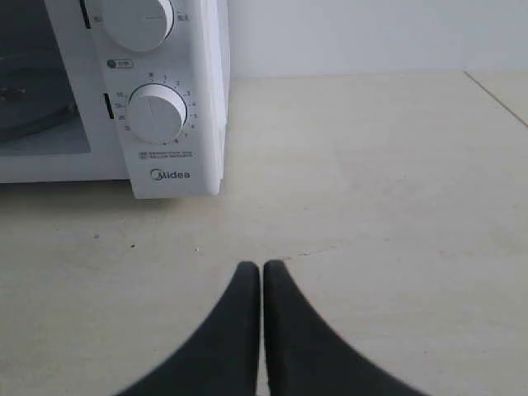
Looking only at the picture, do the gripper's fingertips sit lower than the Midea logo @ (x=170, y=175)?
yes
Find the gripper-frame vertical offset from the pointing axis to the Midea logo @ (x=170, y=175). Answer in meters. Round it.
down: 0.05
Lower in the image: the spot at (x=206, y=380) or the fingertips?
the spot at (x=206, y=380)
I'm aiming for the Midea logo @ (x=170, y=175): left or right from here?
left
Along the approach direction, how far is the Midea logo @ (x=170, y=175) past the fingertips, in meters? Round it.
0.25
